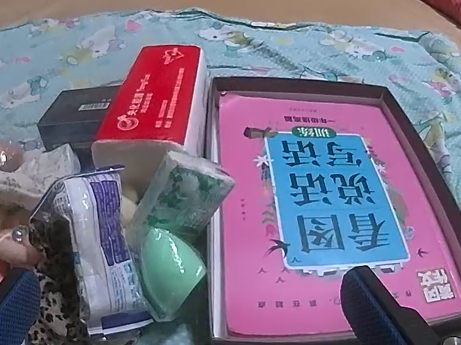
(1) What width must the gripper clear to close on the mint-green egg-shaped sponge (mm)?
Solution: 39 millimeters
